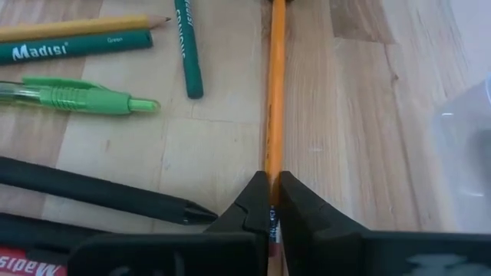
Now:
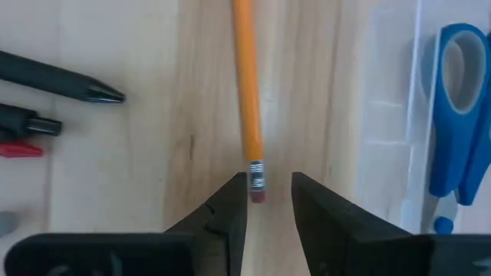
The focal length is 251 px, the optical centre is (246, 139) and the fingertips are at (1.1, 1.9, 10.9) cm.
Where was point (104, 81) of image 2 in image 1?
[198, 203]
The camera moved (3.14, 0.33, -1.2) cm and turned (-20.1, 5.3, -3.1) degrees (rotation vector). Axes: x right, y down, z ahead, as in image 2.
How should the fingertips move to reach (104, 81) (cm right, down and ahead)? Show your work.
Same point in image 1: (198, 203)
Lens distortion: small
Corrected for the turn = (198, 203) rotated by (20.1, -5.3, 3.1) degrees = (174, 111)
Disparity in x = 174 - 104 = 70 px
Pixels from centre = 174 - 246 = -72 px
Depth = (focal length · move right - pixels from centre · move ahead) / disparity = (251 · 3.14 - (-72) · (-1.2)) / 70 = (788.14 - 86.4) / 70 = 701.74 / 70 = 10.0 cm
Right of the camera = (x - centre x) · depth / focal length = (104 - 246) · 10.0 / 251 = -5.7 cm
Down from the camera = (y - centre y) · depth / focal length = (81 - 139) · 10.0 / 251 = -2.3 cm
Offset = (right, down, depth) - fingertips = (-5.7, -2.3, 10.0) - (1.1, 1.9, 10.9) = (-6.8, -4.2, -0.9) cm
Between the fingers? no
